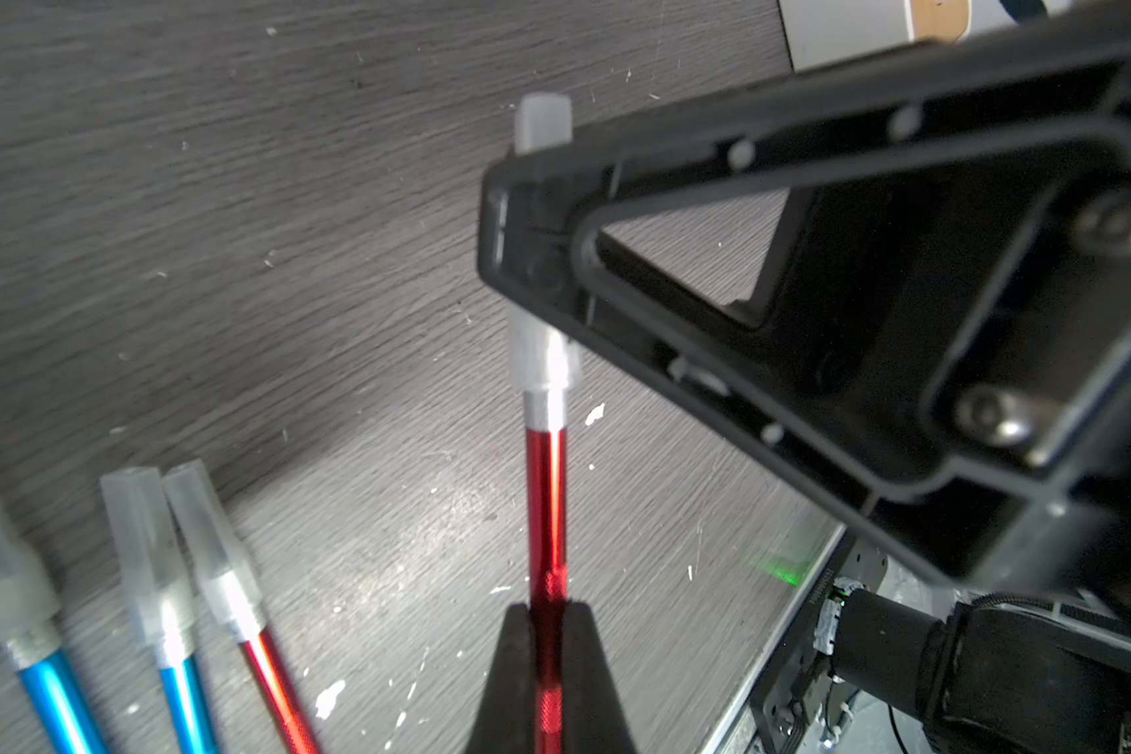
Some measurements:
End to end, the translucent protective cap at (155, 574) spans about 41 mm.
